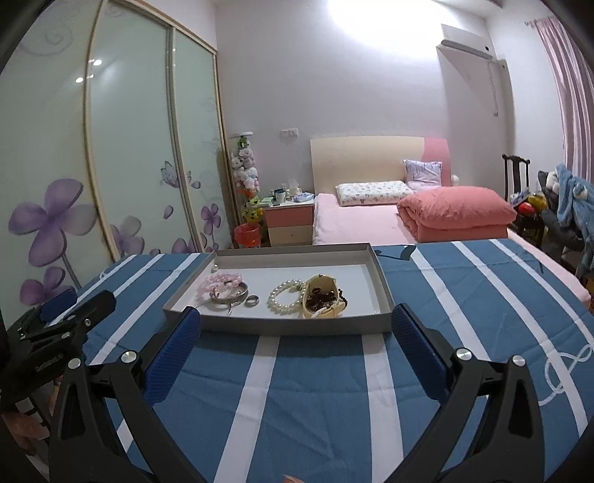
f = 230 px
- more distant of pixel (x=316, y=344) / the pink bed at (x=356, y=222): the pink bed at (x=356, y=222)
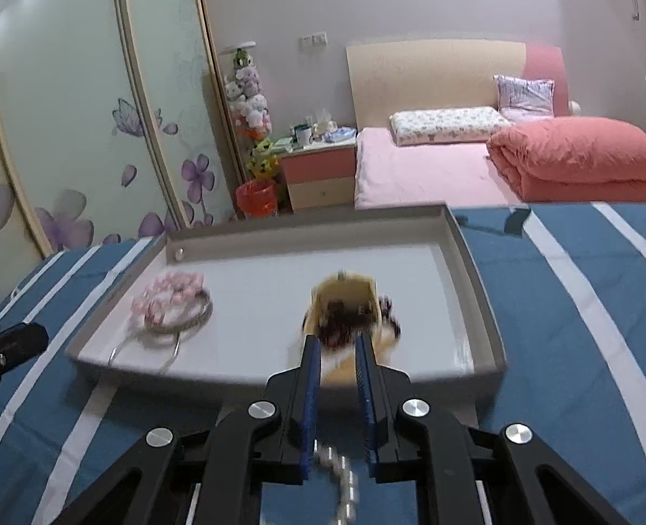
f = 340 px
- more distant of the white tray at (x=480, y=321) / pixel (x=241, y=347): pixel (x=241, y=347)
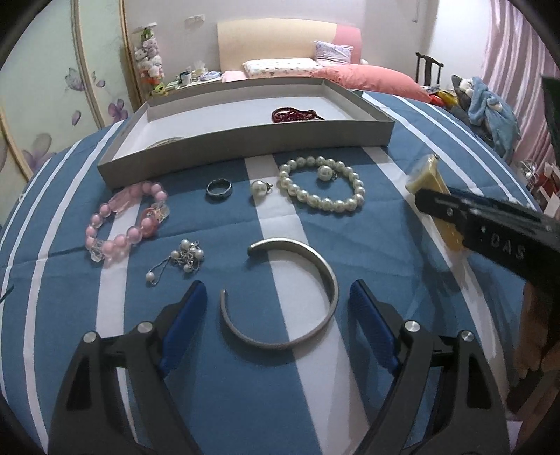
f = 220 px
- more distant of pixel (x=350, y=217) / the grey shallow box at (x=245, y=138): the grey shallow box at (x=245, y=138)
